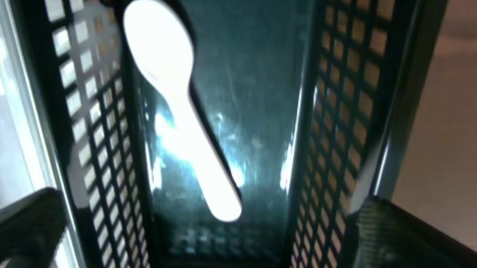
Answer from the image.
Operator: Whether the white spoon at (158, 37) is to the gripper's right. Return JSON.
Robot: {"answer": false}
Operator: Range to the white handle? (in inches) Return JSON.
Robot: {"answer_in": 8}
Operator: What is the forward (approach-axis) distance from the jaw tips to the white spoon? (in inches) Return JSON.
Robot: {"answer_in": 4}
